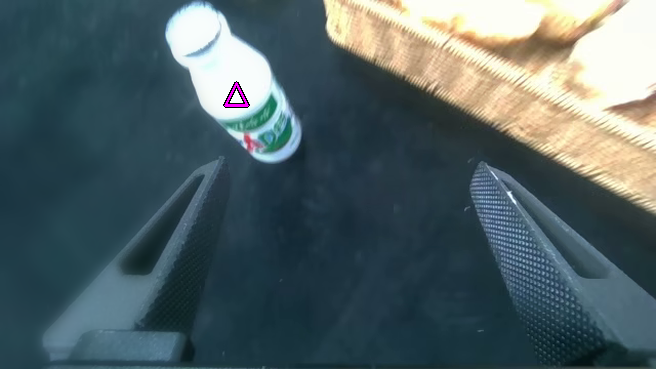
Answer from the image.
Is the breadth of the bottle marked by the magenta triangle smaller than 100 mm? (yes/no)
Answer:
yes
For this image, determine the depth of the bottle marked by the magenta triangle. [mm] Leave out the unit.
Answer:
208
